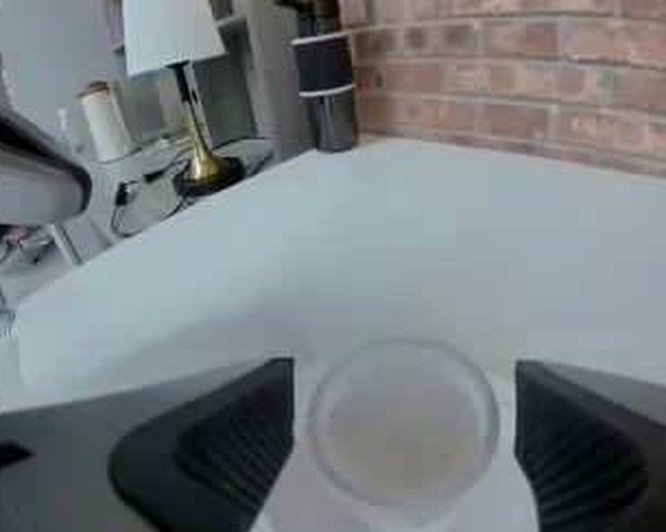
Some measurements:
the spot at 354,20 vs the spot at 140,304 farther - The spot at 354,20.
the black flask distance to camera - 0.457 m.
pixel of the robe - No robe in view.
